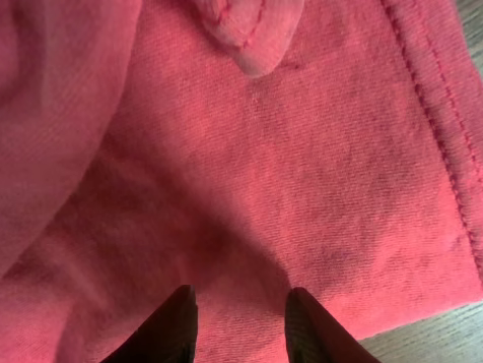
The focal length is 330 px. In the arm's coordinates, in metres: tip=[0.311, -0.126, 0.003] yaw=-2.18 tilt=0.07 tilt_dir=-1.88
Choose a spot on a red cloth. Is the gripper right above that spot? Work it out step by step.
Red cloth: at (136, 172)
Going straight down, the gripper lands at: (238, 284)
Offset right in the image ≈ -0.027 m
Offset up in the image ≈ 0.037 m
Image right, in the arm's axes = (cos(yaw), sin(yaw)) = (cos(-2.18), sin(-2.18)) = (-0.572, -0.820)
Image up, in the arm's axes = (-sin(yaw), cos(yaw)) = (0.820, -0.572)
Move = offset right * image right + offset up * image up = -0.027 * (-0.572, -0.820) + 0.037 * (0.820, -0.572) = (0.046, 0.001) m
Goal = tip + move = (0.311, -0.126) + (0.046, 0.001) = (0.357, -0.125) m
Length of the move = sqrt(0.046^2 + 0.001^2) = 0.046 m
Lined up (within 0.02 m)? 0.046 >= 0.02, so no
